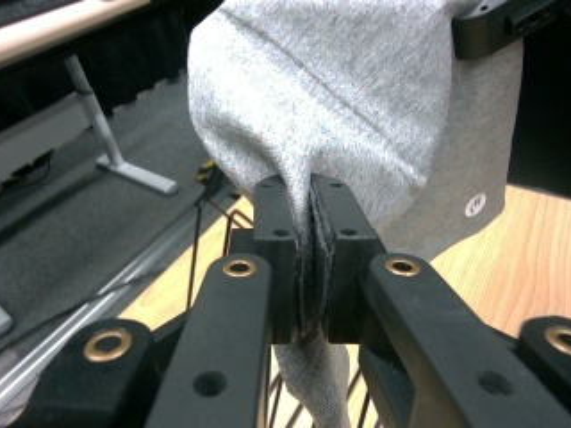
**Measure how much further back the spot at pixel (31, 341) is relative to the spot at pixel (216, 84).
A. 1020 mm
B. 481 mm**
A

**Let me know the depth of the spot at pixel (177, 115).
A. 2149 mm
B. 3740 mm**
A

**Which one is farther, camera-wise: the spot at pixel (366, 97) or the spot at pixel (79, 246)?
A. the spot at pixel (79, 246)
B. the spot at pixel (366, 97)**
A

**How far are the spot at pixel (31, 341) and the spot at pixel (377, 123) from each other?
A. 10252 mm
B. 1354 mm
C. 5221 mm
D. 2659 mm**
B

**Depth to the spot at pixel (377, 123), please.
A. 163 mm
B. 80 mm**
A

**Estimate the camera's range to the spot at pixel (323, 81).
A. 94 mm
B. 154 mm**
B

**Between the spot at pixel (216, 84) and the spot at pixel (79, 246), how far is it?
A. 2389 mm
B. 3769 mm
C. 5947 mm
D. 1514 mm**
D

